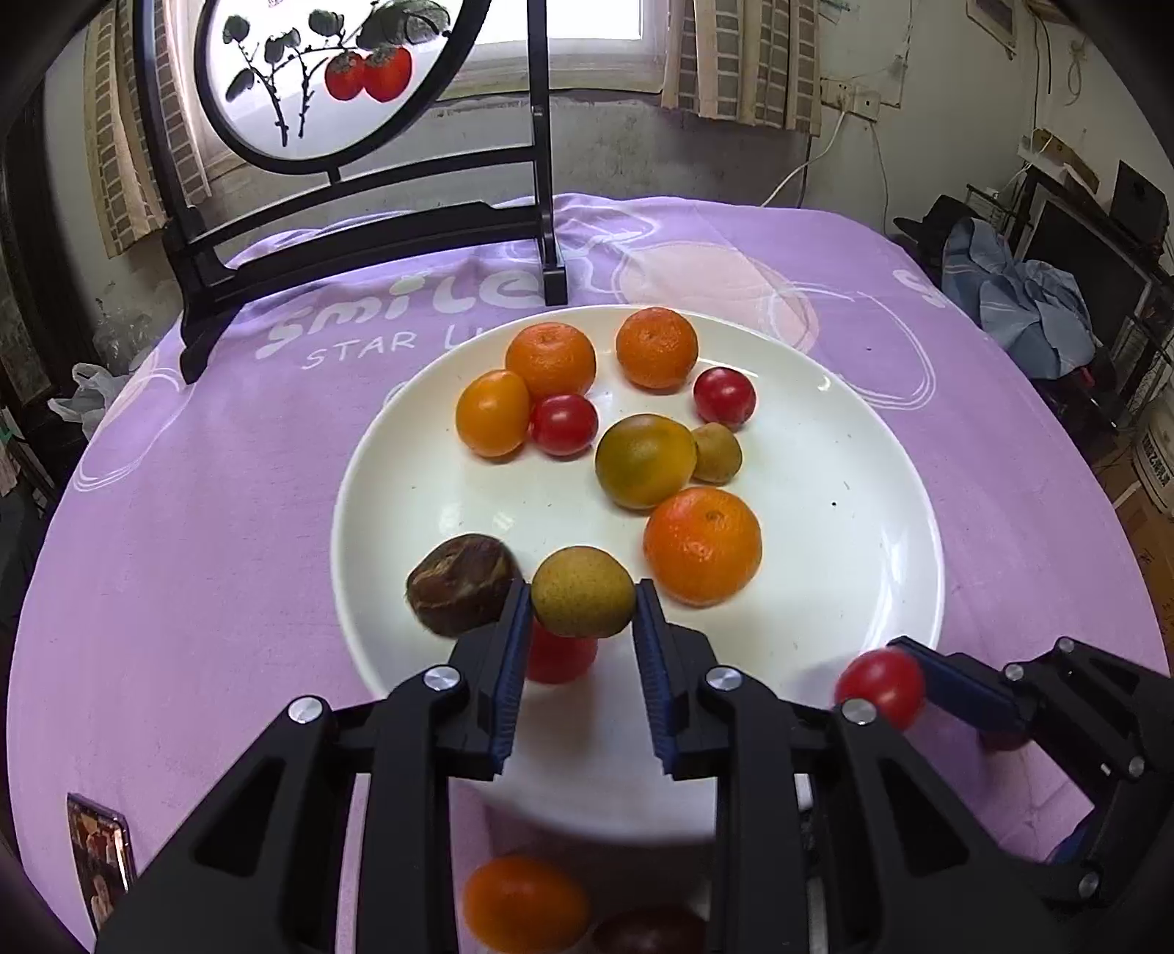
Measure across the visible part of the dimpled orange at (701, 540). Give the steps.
Real size ≈ 4.2 cm
Edges: (675, 495), (733, 596)
Size in pixels = √((733 - 675)² + (596 - 495)²) = 116 px
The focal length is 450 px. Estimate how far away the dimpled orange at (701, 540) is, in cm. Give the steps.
Distance from the camera = focal length × real size / size in pixels = 450 × 4.2 / 116 = 16.3 cm
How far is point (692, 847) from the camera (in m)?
0.114
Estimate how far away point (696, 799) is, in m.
0.107
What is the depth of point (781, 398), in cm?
23.0
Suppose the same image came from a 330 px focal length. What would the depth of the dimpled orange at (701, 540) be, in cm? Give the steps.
Distance from the camera = focal length × real size / size in pixels = 330 × 4.2 / 116 = 11.9 cm
